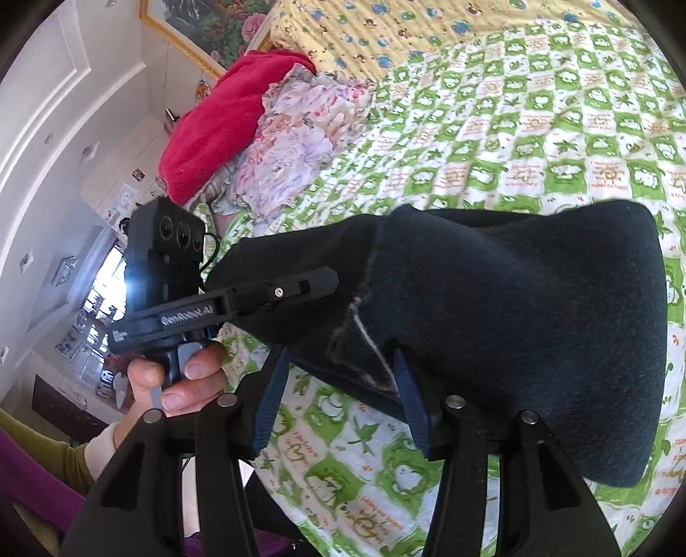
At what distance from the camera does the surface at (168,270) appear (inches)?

6.4 inches.

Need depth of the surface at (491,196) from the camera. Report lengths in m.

That's 0.185 meters.

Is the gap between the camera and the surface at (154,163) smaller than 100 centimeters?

no

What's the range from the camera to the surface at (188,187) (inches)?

19.1 inches or so.

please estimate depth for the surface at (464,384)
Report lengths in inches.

Roughly 3.9 inches from the viewpoint.

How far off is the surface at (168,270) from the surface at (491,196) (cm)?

Estimated: 26.0 centimeters.

